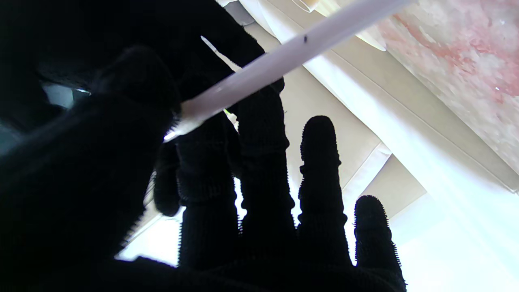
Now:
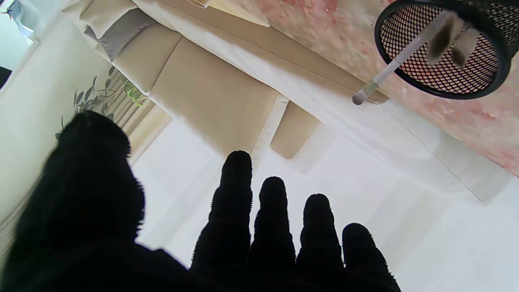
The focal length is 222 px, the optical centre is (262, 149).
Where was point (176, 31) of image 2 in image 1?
[274, 37]
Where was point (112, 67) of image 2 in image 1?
hidden
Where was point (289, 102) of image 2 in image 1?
[391, 156]
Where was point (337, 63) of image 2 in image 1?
[472, 126]
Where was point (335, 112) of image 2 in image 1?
[449, 185]
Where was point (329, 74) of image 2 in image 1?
[455, 135]
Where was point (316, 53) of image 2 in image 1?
[442, 102]
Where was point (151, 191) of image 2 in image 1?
hidden
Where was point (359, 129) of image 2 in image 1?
[477, 217]
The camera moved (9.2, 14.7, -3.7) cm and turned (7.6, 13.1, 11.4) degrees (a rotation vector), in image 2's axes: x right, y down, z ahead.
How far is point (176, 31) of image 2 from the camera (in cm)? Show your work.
Same point in image 1: (274, 37)
Lens distortion: small
Without the rotation = (274, 37) rotated by (-7.6, -13.1, -11.4) degrees = (205, 74)
Disparity in y = 74 − 31 = 43 px
Pixels from centre = 74 − 149 = -75 px
Depth = (focal length × move down − pixels from centre × move ahead) / disparity = (222 × 14.7 − (-75) × (-3.7)) / 43 = (3263.4 − 277.5) / 43 = 2985.9 / 43 = 69.4 cm
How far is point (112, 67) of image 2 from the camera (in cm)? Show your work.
Same point in image 1: hidden, so can't triangulate
Depth ≈ 74.0 cm
